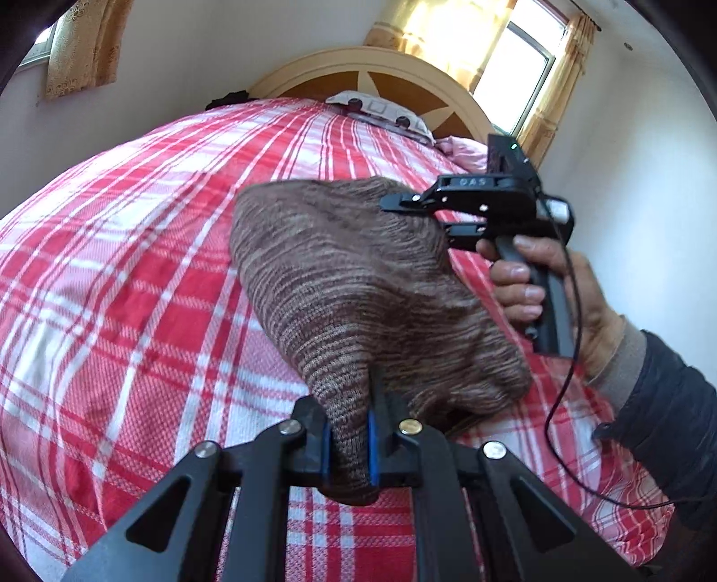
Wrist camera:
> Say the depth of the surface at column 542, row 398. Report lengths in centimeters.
Roughly 20.7 cm.
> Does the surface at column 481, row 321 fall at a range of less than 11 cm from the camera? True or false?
false
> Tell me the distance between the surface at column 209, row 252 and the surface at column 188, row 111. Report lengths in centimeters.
They're about 198.8 cm apart.
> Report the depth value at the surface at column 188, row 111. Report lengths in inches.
The depth is 51.2 in.
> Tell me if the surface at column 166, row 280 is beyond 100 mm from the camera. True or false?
true
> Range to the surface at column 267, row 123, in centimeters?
Roughly 59.8 cm.
